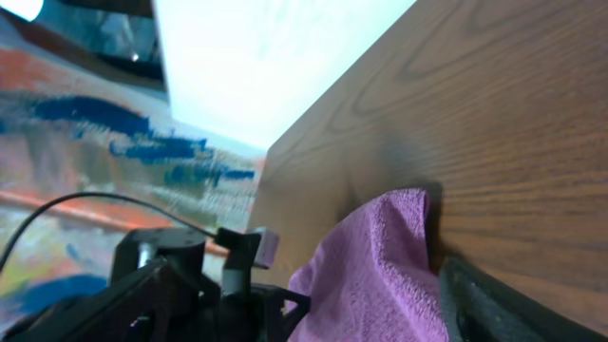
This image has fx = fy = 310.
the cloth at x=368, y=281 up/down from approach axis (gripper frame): down by 13.6 centimetres
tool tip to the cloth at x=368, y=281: 20.3 centimetres
